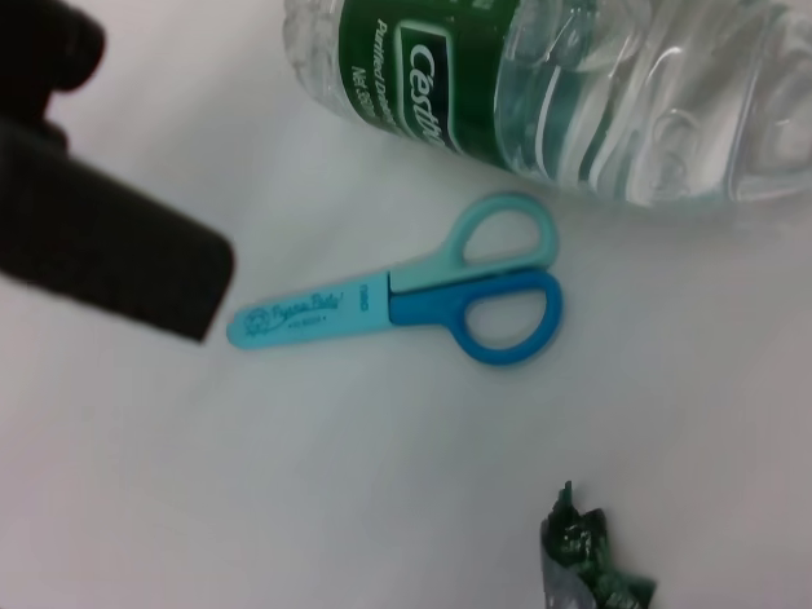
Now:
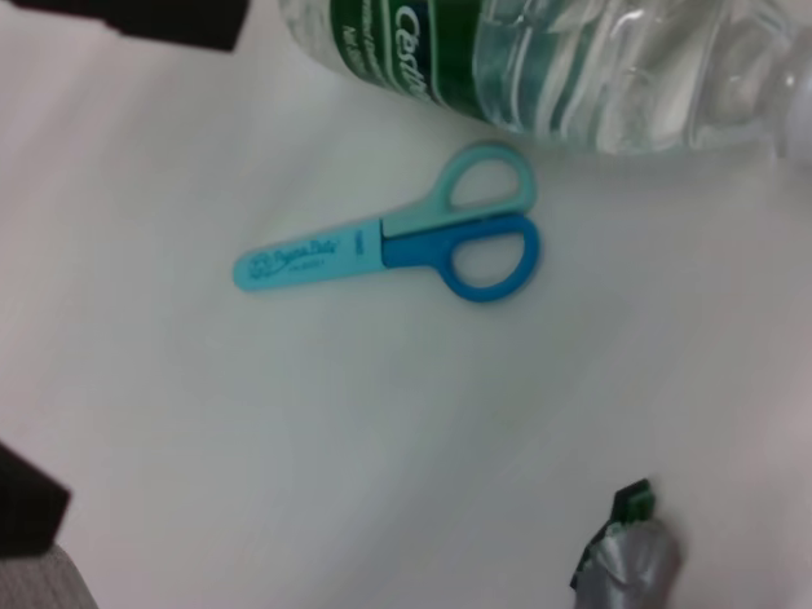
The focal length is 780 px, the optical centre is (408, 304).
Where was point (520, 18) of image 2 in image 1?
[546, 57]
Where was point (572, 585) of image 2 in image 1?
out of view
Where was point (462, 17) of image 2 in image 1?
[481, 57]
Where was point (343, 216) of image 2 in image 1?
[348, 269]
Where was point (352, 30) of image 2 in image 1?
[362, 71]
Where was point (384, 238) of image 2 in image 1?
[392, 293]
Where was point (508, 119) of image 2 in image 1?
[531, 168]
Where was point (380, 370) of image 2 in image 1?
[386, 437]
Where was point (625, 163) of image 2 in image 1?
[655, 216]
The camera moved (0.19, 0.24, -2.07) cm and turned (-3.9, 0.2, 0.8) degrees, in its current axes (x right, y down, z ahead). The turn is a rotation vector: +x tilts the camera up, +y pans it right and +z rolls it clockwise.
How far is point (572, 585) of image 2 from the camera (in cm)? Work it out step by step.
In image 1: out of view, so can't triangulate
Depth by eye ≈ 21.4 cm
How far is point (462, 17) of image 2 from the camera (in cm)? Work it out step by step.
In image 1: (481, 57)
Lens distortion: small
Corrected for the turn = (481, 57) rotated by (3.9, -0.2, -0.8) degrees = (476, -4)
Parallax in y = -4 - 17 = -21 px
Pixels from centre = -4 - 304 = -308 px
Depth = (focal length × move down - pixels from centre × move ahead) / parallax = (780 × 0.24 - (-308) × (-2.07)) / (-21) = (187.2 - 637.56) / (-21) = -450.36 / (-21) = 21.4 cm
